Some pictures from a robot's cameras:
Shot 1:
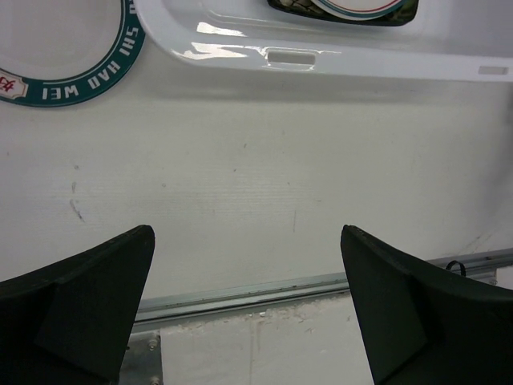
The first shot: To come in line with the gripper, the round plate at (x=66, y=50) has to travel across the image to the right.
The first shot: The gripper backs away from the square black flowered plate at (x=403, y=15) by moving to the left.
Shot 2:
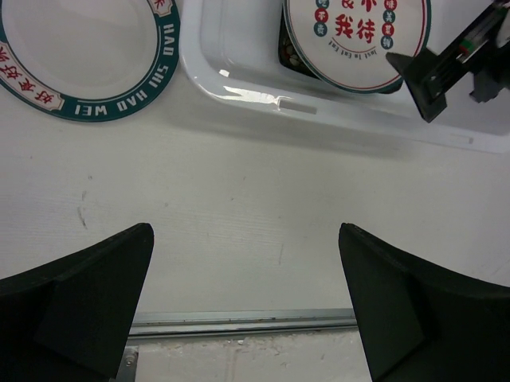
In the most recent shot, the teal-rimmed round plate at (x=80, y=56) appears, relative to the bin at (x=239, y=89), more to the left.
